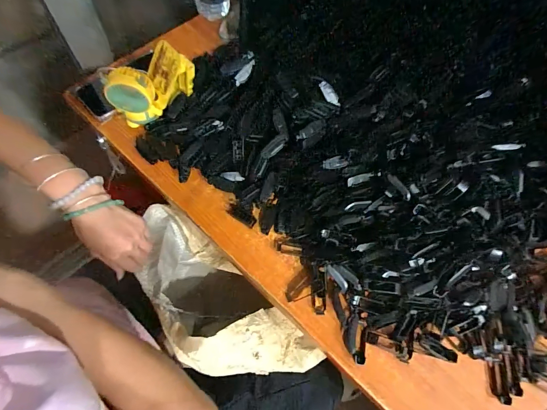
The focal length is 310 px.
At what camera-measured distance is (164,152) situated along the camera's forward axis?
513 millimetres

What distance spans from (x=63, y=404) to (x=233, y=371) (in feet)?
0.949

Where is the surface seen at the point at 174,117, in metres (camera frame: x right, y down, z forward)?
(-0.166, -0.146, 0.528)

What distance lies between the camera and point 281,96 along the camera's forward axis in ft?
1.604

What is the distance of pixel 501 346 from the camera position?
0.448 m

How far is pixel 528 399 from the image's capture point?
42.6 cm

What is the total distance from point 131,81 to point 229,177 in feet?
0.635

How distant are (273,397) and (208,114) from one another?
18.37 inches

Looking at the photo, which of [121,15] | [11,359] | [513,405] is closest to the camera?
[11,359]

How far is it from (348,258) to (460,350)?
0.206 m

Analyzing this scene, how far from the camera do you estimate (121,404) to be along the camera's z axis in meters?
0.252

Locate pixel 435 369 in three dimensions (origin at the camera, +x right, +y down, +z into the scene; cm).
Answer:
(22.3, 22.8, 43.5)

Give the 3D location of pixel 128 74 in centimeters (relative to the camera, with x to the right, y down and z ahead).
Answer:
(-20.7, -18.7, 45.0)

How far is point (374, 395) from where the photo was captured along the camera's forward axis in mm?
413

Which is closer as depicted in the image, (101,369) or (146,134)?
(101,369)

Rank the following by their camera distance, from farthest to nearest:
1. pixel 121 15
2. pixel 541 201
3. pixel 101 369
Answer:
pixel 121 15, pixel 541 201, pixel 101 369

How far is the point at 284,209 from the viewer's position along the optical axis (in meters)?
0.486

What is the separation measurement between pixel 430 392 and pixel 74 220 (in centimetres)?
50.8

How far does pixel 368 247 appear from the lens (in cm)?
44.5

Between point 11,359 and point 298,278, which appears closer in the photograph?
point 11,359

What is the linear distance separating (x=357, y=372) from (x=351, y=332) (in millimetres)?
50

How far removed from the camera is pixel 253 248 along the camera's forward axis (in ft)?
1.570
